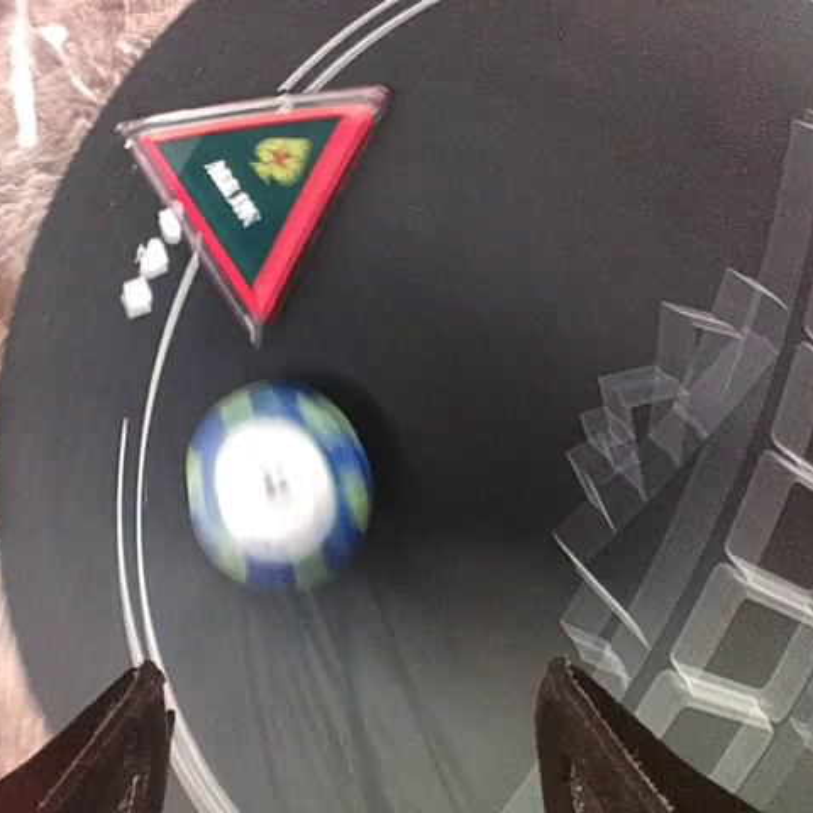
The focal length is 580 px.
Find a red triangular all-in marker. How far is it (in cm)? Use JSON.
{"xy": [249, 173], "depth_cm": 13.7}
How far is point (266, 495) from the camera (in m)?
0.13
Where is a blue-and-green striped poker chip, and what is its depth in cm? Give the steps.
Location: (297, 405)
Edge pixels: (279, 383), (279, 586)
Size in the image = 586 − 383 = 203 px
Real size ≈ 4.7 cm
Distance from the camera = focal length × real size ÷ size in the image = 580 × 4.7 ÷ 203 = 13.4 cm
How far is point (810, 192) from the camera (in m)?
0.13
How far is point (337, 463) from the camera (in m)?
0.13
